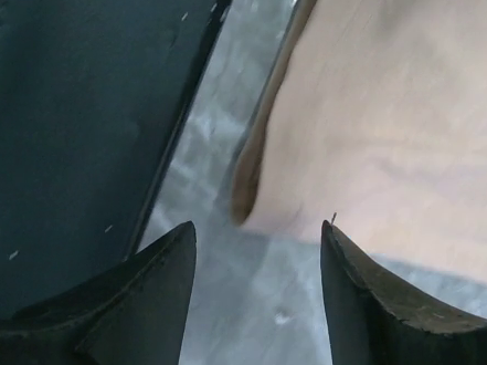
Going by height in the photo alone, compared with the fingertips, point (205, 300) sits lower.
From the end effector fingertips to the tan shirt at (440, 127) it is 9.3 cm.
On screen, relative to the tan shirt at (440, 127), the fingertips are lower.
